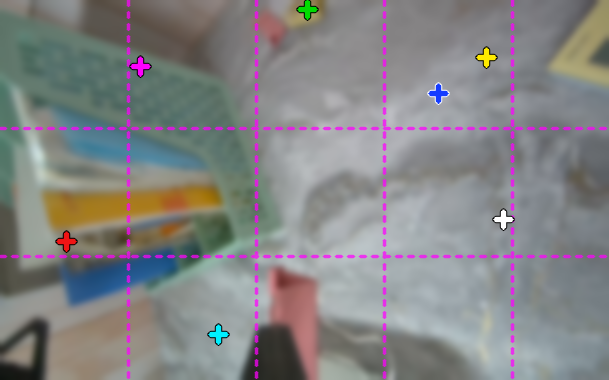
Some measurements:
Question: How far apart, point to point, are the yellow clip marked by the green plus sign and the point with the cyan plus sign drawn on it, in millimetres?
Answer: 535 mm

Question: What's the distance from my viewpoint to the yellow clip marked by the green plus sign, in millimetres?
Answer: 309 mm

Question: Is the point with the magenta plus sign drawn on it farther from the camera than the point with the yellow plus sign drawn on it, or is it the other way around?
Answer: the point with the magenta plus sign drawn on it

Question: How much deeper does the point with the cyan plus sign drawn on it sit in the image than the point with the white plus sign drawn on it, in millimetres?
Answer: 243 mm

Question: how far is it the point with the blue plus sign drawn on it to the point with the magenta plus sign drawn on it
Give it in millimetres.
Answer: 339 mm

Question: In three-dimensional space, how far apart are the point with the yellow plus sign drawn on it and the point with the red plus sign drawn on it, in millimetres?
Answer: 467 mm

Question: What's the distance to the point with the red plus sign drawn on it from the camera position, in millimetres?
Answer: 264 mm

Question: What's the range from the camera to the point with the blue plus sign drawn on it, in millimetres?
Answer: 259 mm

